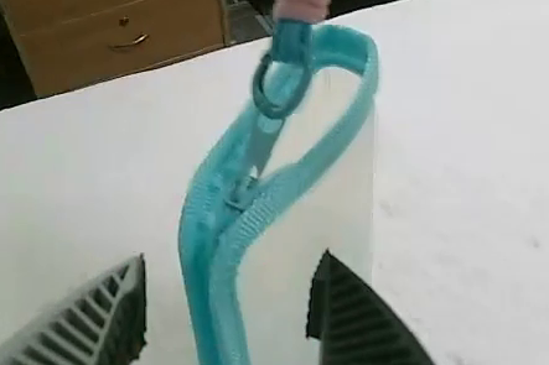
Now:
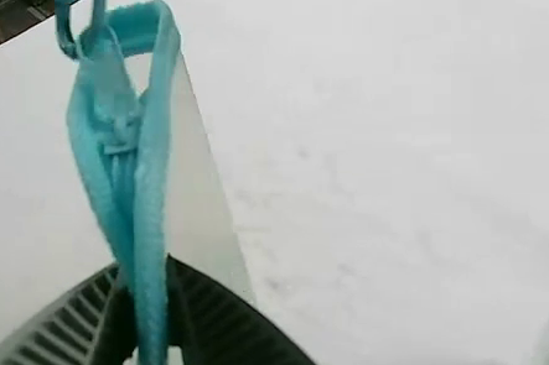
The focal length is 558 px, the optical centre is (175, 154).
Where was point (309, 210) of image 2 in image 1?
[513, 296]
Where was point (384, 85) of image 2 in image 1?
out of view
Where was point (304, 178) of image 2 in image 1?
[517, 261]
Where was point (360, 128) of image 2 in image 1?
out of view
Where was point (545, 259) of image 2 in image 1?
out of view
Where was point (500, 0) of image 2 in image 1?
out of view
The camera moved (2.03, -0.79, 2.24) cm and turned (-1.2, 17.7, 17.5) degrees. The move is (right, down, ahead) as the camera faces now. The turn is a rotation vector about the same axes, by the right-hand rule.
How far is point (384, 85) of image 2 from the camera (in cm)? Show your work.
Match in image 1: out of view, so can't triangulate
Depth by eye ≈ 44.8 cm
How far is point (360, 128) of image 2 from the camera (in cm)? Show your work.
Match in image 1: out of view, so can't triangulate
Depth by eye ≈ 42.3 cm
